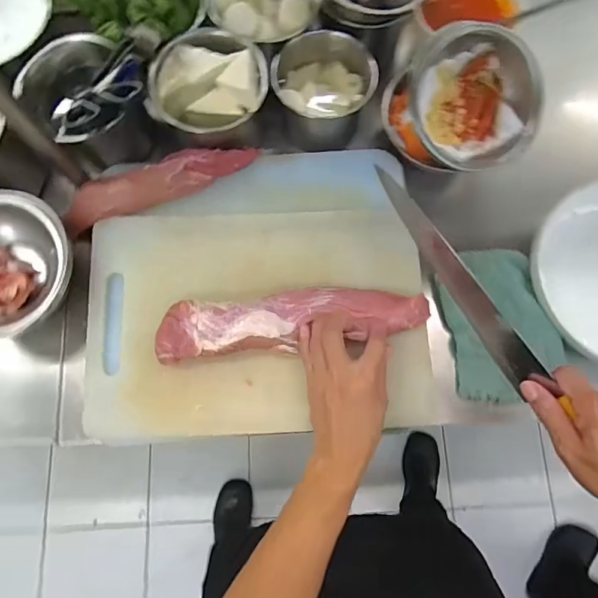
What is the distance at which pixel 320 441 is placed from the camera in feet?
1.373

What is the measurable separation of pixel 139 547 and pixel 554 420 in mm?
1306

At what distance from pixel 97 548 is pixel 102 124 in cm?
131.9

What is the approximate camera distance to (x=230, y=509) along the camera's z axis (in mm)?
1250

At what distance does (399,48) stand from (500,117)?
203 mm

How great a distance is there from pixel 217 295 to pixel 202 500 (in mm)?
1070

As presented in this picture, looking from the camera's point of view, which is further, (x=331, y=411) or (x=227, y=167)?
(x=227, y=167)

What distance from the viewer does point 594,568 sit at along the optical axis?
116.6 centimetres

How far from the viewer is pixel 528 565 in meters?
1.272

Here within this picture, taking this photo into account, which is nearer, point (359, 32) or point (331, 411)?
point (331, 411)

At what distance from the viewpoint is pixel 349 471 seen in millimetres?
401

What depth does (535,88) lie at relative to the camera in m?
0.486

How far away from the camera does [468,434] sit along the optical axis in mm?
1410

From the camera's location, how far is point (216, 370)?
479 millimetres

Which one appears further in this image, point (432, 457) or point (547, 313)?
point (432, 457)

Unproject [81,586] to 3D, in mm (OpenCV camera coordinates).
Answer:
(-656, 867, 1270)

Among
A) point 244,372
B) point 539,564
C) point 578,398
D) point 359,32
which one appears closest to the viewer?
point 578,398

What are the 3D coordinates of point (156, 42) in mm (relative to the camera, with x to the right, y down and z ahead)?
(-156, -279, 458)

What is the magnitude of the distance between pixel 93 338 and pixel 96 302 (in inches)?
1.67

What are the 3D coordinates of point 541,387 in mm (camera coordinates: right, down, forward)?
(228, 84, 395)

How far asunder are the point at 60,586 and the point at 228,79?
150.8 centimetres

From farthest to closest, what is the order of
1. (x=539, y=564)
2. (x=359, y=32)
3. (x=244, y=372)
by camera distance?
(x=539, y=564) → (x=359, y=32) → (x=244, y=372)

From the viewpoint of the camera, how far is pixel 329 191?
1.688 ft
